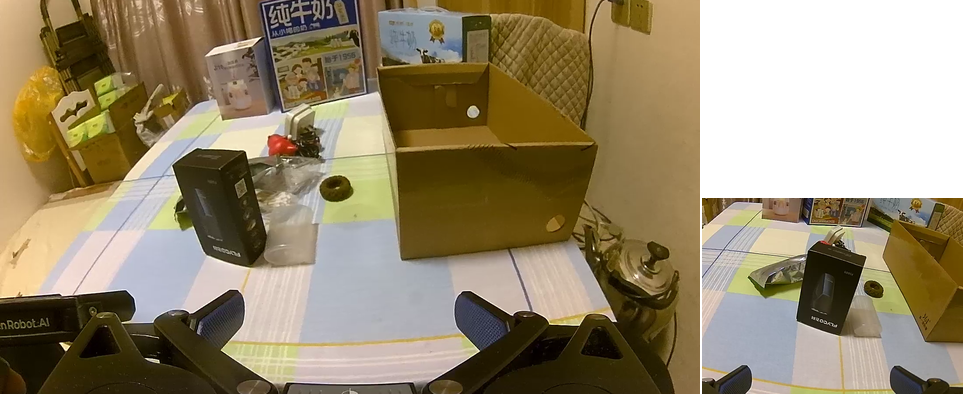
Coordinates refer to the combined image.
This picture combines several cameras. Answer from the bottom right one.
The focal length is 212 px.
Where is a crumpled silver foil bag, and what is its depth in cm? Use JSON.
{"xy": [778, 272], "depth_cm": 39.9}
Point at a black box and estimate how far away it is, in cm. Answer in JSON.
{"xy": [831, 289], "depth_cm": 30.9}
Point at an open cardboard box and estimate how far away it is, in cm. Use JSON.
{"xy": [949, 295], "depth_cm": 31.2}
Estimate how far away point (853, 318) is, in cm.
38.5
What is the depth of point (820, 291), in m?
0.317
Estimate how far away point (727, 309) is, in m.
0.355
